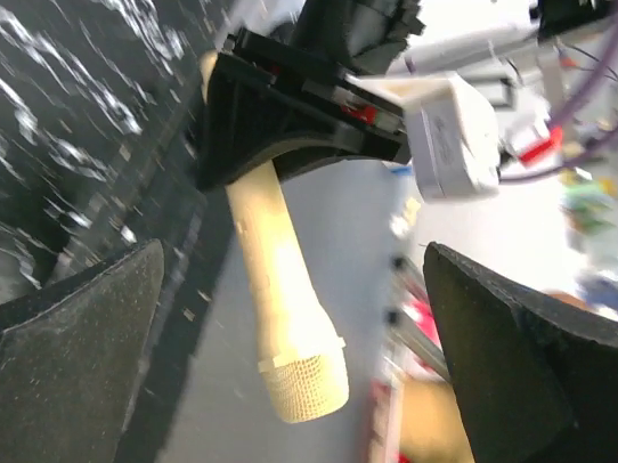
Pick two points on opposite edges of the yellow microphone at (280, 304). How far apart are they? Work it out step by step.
True size: about 13.8 cm
Edge pixels: (232, 183), (324, 415)
Size in the image = sqrt((324 - 232)^2 + (415 - 183)^2) = 250 px
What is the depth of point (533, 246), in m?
2.336
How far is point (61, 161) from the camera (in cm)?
35.4
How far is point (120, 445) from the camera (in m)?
0.352
